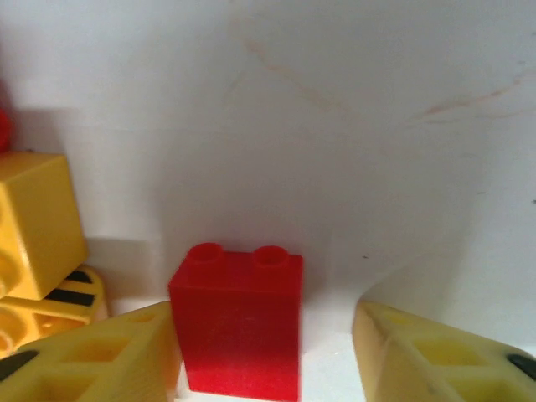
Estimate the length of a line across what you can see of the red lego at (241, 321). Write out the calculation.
True span ≈ 3.0 cm
Edge pixels: (173, 319), (299, 323)
Span in pixels = √((299 − 173)² + (323 − 319)²) = 126 px
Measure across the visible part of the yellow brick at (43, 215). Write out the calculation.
True span ≈ 3.5 cm
Edge pixels: (43, 154), (43, 296)
Span in pixels = 296 − 154 = 142 px
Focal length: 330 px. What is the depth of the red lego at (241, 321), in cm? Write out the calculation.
Distance = focal length × true span ÷ span in pixels = 330 × 3.0 ÷ 126 = 7.9 cm
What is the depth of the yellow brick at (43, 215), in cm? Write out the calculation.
Distance = focal length × true span ÷ span in pixels = 330 × 3.5 ÷ 142 = 8.1 cm
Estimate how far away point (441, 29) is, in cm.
6.0
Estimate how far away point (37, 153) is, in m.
0.082
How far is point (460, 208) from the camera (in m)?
0.074
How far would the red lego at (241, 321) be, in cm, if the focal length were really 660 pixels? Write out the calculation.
Distance = focal length × true span ÷ span in pixels = 660 × 3.0 ÷ 126 = 15.7 cm
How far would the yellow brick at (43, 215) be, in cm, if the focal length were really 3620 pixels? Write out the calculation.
Distance = focal length × true span ÷ span in pixels = 3620 × 3.5 ÷ 142 = 89.2 cm
